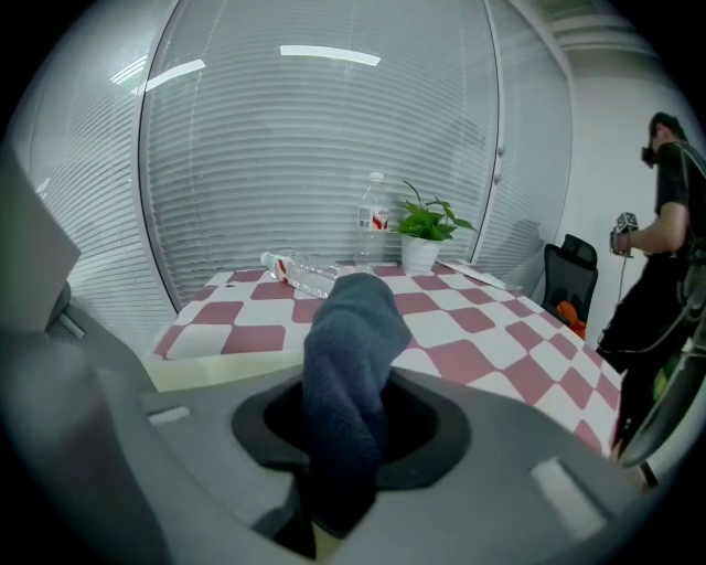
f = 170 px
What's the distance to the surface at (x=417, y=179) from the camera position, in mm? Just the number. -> 421
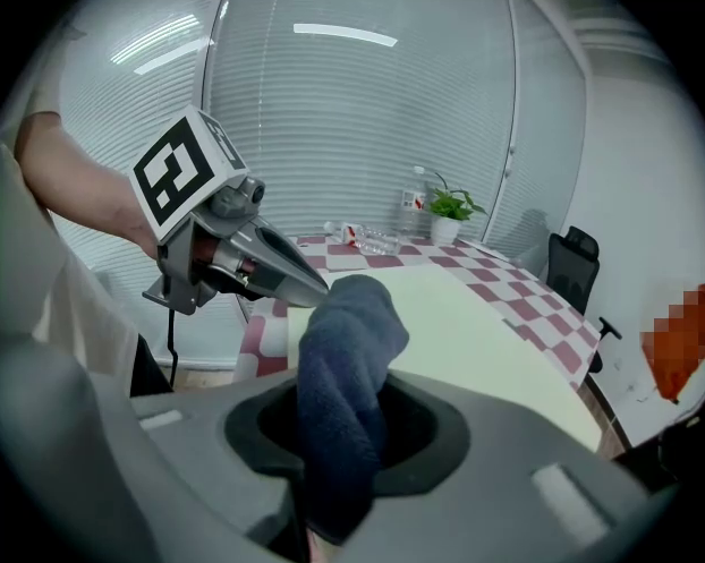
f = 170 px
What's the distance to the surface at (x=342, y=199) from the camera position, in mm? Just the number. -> 512
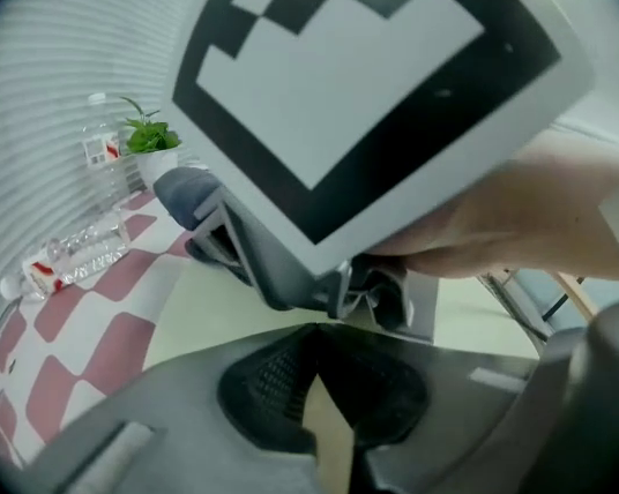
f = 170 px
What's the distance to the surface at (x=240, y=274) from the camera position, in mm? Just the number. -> 136
